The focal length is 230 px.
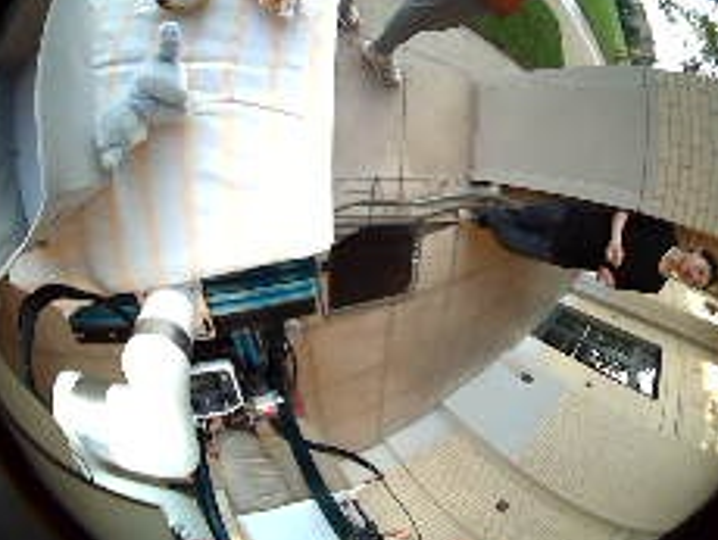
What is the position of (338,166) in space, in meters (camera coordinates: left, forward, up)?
(0.108, 1.088, 0.498)

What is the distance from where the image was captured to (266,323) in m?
0.501

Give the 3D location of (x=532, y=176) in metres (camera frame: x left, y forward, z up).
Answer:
(-1.079, 1.148, 0.528)

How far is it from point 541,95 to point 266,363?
188.3cm

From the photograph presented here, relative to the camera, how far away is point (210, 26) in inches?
7.23

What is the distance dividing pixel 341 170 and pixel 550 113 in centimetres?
130.4

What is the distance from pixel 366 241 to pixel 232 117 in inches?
23.10

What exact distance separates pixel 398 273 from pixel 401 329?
982mm

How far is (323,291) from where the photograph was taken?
0.840 m

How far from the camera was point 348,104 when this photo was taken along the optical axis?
3.170 feet

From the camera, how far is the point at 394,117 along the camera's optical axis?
1.095 m

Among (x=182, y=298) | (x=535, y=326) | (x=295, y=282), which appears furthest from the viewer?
(x=535, y=326)

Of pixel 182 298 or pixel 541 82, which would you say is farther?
pixel 541 82

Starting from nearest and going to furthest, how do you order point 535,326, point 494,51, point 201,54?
point 201,54
point 494,51
point 535,326

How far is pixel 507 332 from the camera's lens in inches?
120.00

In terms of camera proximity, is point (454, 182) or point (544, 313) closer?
point (454, 182)

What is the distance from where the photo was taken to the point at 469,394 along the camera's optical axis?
9.381 feet

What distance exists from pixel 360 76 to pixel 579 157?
4.264 ft

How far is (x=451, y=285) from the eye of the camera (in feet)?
6.201

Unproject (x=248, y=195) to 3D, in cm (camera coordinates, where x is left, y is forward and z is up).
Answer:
(16.8, 32.3, 10.4)

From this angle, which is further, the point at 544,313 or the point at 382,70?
the point at 544,313

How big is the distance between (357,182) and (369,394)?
1703 mm

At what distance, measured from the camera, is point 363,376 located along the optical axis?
1802mm
